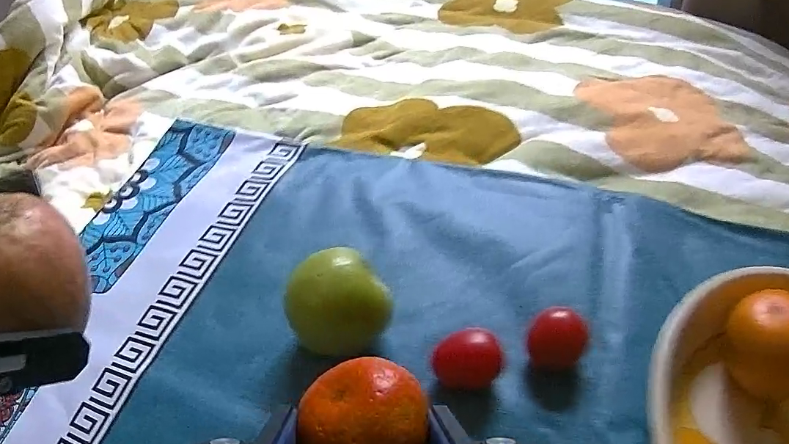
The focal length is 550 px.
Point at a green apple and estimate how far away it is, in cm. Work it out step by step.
Position in the image: (336, 299)
Edges: (296, 336), (376, 275)
Size in the image = √((376 − 296)² + (336 − 275)²) = 101 px
Physical size ≈ 4.9 cm
Depth = focal length × physical size / size in the image = 550 × 4.9 / 101 = 26.7 cm
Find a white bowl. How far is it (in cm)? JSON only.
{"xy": [669, 352], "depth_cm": 22.3}
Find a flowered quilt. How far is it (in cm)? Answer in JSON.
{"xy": [424, 51], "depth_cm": 92.9}
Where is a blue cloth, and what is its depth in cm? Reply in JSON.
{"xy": [498, 219], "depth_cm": 34.0}
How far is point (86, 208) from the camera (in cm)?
73.3
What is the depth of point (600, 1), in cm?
98.9
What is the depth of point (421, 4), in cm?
106.8
